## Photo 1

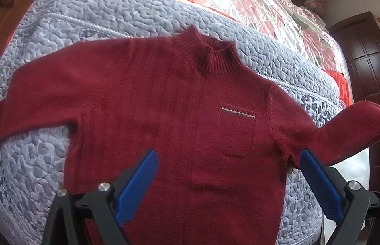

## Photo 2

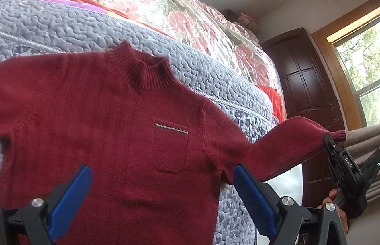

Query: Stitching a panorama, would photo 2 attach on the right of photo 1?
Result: Yes.
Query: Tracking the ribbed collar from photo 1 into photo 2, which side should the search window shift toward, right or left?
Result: Left.
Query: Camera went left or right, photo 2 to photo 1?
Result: Left.
